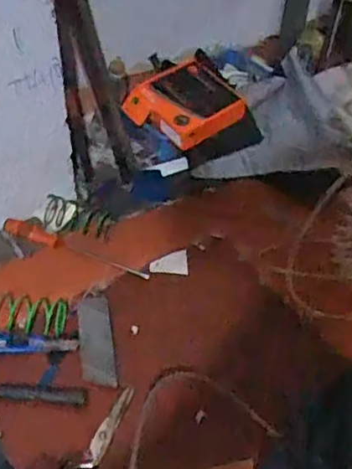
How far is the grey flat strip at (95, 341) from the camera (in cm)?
93.1
